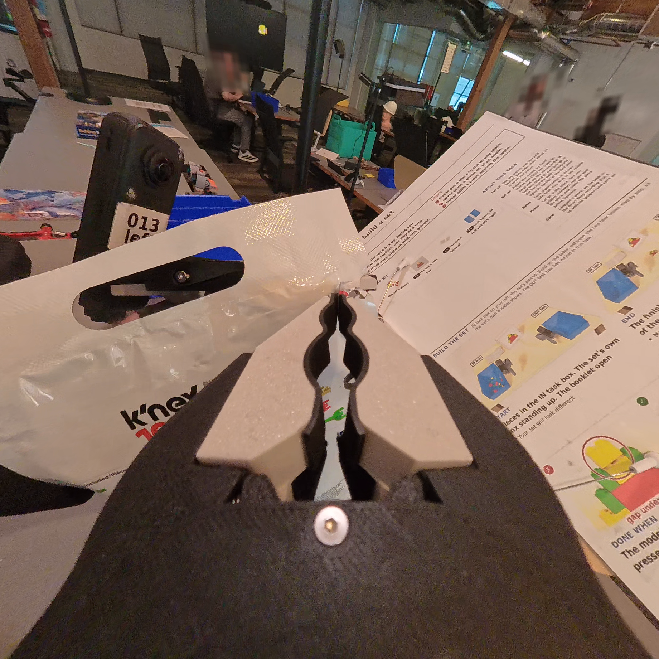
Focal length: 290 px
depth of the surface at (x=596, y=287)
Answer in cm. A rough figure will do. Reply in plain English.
The surface at (x=596, y=287) appears at a camera distance of 25 centimeters.
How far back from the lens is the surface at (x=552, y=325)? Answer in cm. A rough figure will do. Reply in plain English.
Looking through the camera, the surface at (x=552, y=325) is about 26 centimeters away.
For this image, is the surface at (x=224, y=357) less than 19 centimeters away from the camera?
yep
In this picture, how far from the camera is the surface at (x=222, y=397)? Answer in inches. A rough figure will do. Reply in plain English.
Seen from the camera, the surface at (x=222, y=397) lies at a depth of 3 inches.
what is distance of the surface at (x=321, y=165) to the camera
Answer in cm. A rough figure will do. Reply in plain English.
The z-distance from the camera to the surface at (x=321, y=165) is 250 centimeters.
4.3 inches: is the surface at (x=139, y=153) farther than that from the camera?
yep
